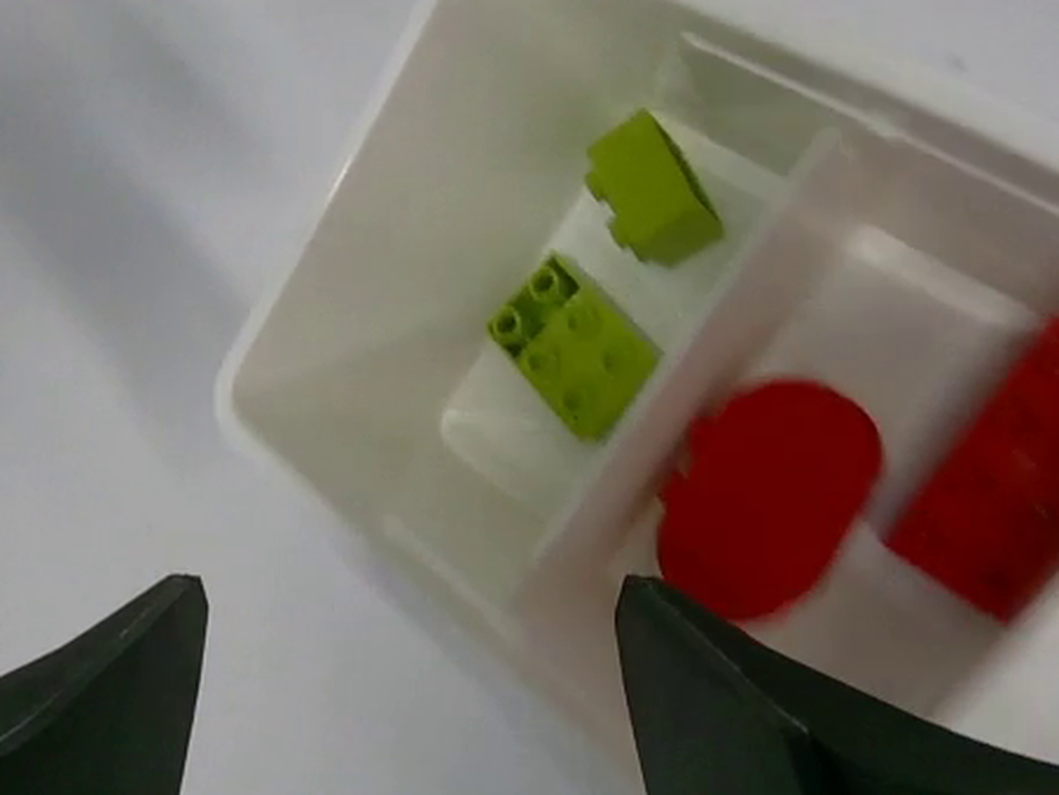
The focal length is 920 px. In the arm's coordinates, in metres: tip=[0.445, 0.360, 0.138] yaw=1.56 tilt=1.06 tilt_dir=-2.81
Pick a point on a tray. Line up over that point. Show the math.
Tray: pixel (363, 358)
Going straight down, the gripper lands at: (662, 581)
Offset right in the image ≈ -0.068 m
Offset up in the image ≈ 0.064 m
Image right, in the arm's axes = (cos(yaw), sin(yaw)) = (cos(1.56), sin(1.56)) = (0.011, 1.000)
Image up, in the arm's axes = (-sin(yaw), cos(yaw)) = (-1.000, 0.011)
Move = offset right × image right + offset up × image up = -0.068 × (0.011, 1.000) + 0.064 × (-1.000, 0.011) = (-0.065, -0.067) m
New position = tip + move = (0.445, 0.360) + (-0.065, -0.067) = (0.380, 0.293) m
Distance to move = √((-0.065)² + (-0.067)²) = 0.093 m
Lined up already (within 0.02 m)? 0.093 ≥ 0.02, so no
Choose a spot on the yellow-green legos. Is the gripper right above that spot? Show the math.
Yellow-green legos: pixel (576, 344)
Going straight down, the gripper lands at: (662, 581)
Offset right in the image ≈ -0.014 m
Offset up in the image ≈ 0.067 m
Image right, in the arm's axes = (cos(yaw), sin(yaw)) = (cos(1.56), sin(1.56)) = (0.011, 1.000)
Image up, in the arm's axes = (-sin(yaw), cos(yaw)) = (-1.000, 0.011)
Move = offset right × image right + offset up × image up = -0.014 × (0.011, 1.000) + 0.067 × (-1.000, 0.011) = (-0.067, -0.013) m
New position = tip + move = (0.445, 0.360) + (-0.067, -0.013) = (0.378, 0.347) m
Distance to move = √((-0.067)² + (-0.013)²) = 0.068 m
Lined up (within 0.02 m)? 0.068 ≥ 0.02, so no
